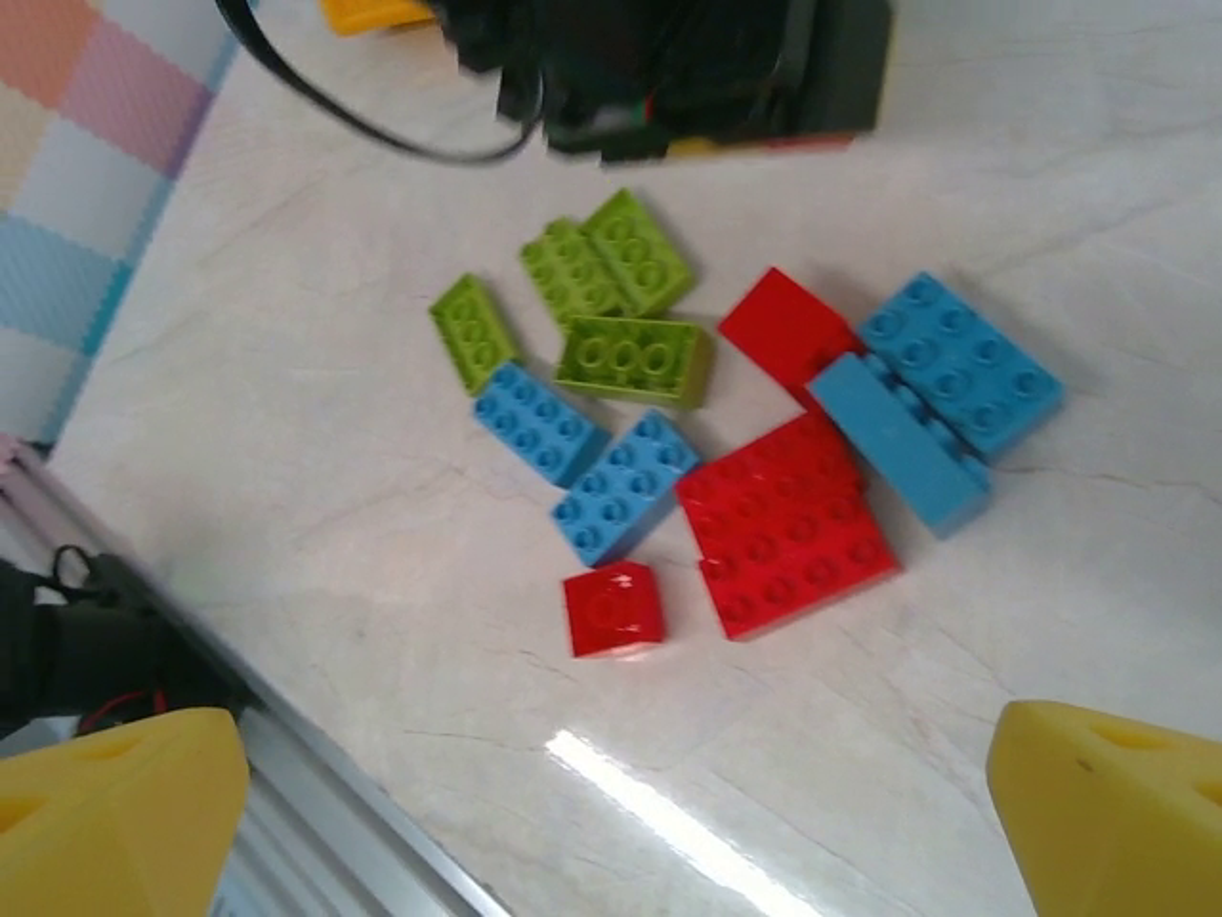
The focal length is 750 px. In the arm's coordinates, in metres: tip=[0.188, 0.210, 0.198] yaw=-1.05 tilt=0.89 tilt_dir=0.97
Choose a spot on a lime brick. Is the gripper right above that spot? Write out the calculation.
Lime brick: at (646, 362)
Where the gripper would land: (882, 721)
Error right in the image ≈ -0.073 m
Error up in the image ≈ 0.141 m
Image right, in the arm's axes = (cos(yaw), sin(yaw)) = (cos(-1.05), sin(-1.05)) = (0.498, -0.867)
Image up, in the arm's axes = (-sin(yaw), cos(yaw)) = (0.867, 0.498)
Move = error right × image right + error up × image up = -0.073 × (0.498, -0.867) + 0.141 × (0.867, 0.498) = (0.086, 0.134) m
Target = tip + move = (0.188, 0.210) + (0.086, 0.134) = (0.274, 0.344) m
Distance to move = √(0.086² + 0.134²) = 0.159 m
Lined up (within 0.02 m)? 0.159 ≥ 0.02, so no
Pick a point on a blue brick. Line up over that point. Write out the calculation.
Blue brick: at (881, 415)
Where the gripper would land: (882, 721)
Error right in the image ≈ 0.016 m
Error up in the image ≈ 0.096 m
Image right, in the arm's axes = (cos(yaw), sin(yaw)) = (cos(-1.05), sin(-1.05)) = (0.498, -0.867)
Image up, in the arm's axes = (-sin(yaw), cos(yaw)) = (0.867, 0.498)
Move = error right × image right + error up × image up = 0.016 × (0.498, -0.867) + 0.096 × (0.867, 0.498) = (0.091, 0.034) m
Target = tip + move = (0.188, 0.210) + (0.091, 0.034) = (0.279, 0.244) m
Distance to move = √(0.091² + 0.034²) = 0.097 m
Lined up before moving (within 0.02 m)? 0.097 ≥ 0.02, so no
